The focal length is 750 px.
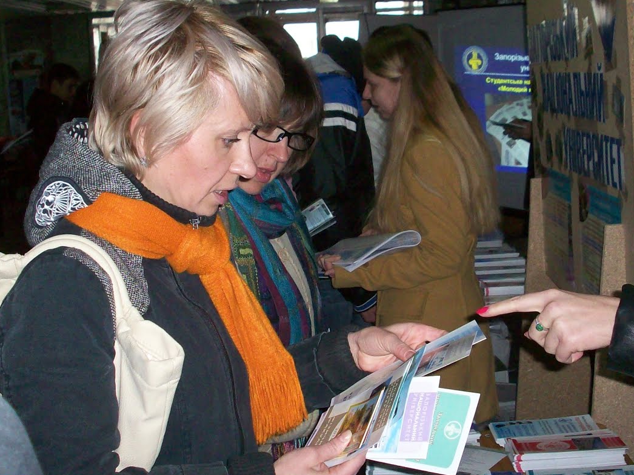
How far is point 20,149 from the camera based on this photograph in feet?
32.6

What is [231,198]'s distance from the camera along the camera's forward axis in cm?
219

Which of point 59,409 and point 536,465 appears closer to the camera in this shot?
point 59,409

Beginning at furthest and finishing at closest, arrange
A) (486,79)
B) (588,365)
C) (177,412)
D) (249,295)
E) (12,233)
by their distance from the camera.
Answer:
(12,233), (486,79), (588,365), (249,295), (177,412)

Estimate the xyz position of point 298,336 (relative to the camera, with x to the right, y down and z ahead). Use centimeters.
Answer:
(-5, 29, 224)

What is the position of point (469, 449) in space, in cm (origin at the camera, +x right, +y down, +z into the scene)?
(41, 57, 203)

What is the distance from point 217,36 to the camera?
1.35 meters

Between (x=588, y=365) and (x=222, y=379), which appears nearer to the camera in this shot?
(x=222, y=379)

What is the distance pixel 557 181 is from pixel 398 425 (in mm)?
1711

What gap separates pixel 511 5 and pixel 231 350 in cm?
584

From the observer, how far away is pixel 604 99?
2.00m

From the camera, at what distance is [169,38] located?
4.29 feet

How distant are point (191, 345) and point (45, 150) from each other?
6232 millimetres

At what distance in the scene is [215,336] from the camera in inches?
53.1

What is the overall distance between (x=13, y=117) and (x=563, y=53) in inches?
495

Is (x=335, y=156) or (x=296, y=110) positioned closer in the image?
(x=296, y=110)

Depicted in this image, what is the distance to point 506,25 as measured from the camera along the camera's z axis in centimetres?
651

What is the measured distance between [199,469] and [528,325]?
1.86 meters

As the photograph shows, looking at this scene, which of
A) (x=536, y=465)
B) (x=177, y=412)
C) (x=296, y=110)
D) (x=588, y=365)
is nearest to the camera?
(x=177, y=412)

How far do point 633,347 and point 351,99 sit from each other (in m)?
2.51

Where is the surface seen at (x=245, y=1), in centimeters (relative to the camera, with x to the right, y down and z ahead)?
(-124, -409, 1299)

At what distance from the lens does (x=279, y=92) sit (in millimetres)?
1464

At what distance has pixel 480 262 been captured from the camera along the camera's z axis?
374cm
